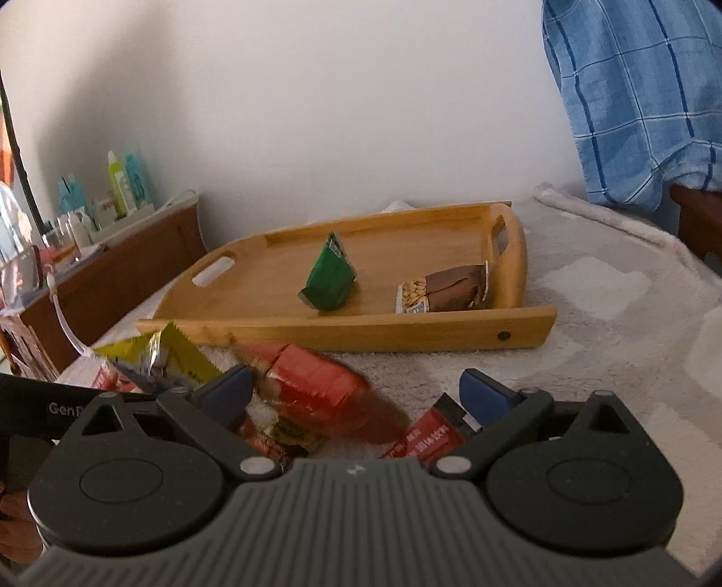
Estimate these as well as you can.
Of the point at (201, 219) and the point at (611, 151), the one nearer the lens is the point at (611, 151).
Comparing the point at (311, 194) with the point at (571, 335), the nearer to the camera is the point at (571, 335).
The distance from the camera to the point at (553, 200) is forty-two centimetres.
